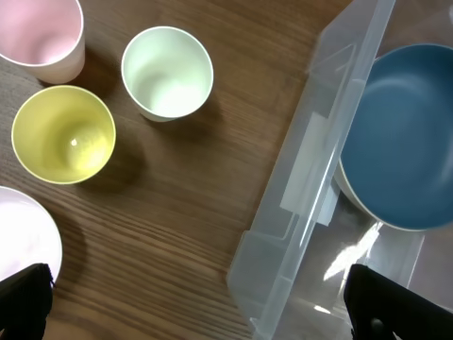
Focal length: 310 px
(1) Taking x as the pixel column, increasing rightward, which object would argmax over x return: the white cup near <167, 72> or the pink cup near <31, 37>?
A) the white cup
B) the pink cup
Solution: A) the white cup
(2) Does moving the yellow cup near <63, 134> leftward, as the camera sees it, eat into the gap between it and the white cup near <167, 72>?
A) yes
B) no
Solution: B) no
